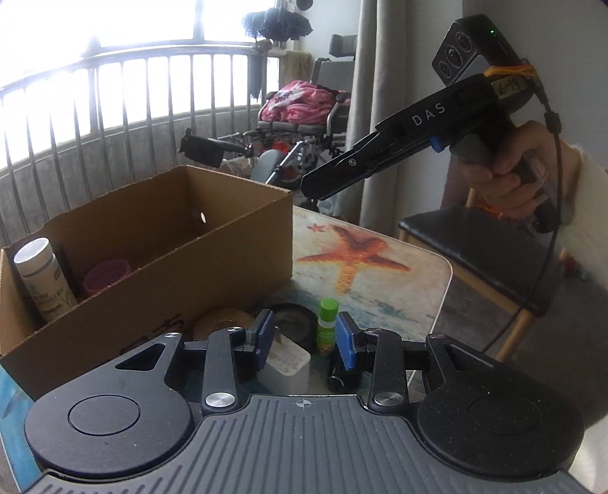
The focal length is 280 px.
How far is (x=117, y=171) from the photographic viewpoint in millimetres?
1287

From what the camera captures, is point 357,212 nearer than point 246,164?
Yes

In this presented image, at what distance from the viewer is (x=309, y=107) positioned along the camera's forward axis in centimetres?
117.3

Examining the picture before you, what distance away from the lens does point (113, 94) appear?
3.552 ft

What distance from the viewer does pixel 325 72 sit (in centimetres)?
151.2

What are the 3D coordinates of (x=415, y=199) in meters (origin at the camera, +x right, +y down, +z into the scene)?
(0.480, -0.227, 1.217)

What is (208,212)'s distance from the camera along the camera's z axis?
14.65 inches

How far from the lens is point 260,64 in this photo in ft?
5.304

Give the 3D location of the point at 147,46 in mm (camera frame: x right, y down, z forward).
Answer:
(-925, -1159, 1120)

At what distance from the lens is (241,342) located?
0.096 meters

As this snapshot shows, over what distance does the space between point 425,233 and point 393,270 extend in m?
0.267

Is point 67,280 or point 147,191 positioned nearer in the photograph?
point 67,280

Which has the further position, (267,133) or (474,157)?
(267,133)

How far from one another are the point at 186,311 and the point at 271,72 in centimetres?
201.8

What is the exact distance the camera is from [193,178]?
365 mm

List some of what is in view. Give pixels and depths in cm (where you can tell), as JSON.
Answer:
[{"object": "chair", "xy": [475, 243], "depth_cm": 53.6}, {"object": "wheelchair", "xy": [304, 129], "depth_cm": 120.7}, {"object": "woven round coaster", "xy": [220, 323]}, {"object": "white charger plug", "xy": [285, 365], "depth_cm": 18.3}, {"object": "green glue stick", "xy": [328, 319]}]

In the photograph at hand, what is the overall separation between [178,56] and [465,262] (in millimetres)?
1737

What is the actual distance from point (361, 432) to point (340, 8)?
2011 mm
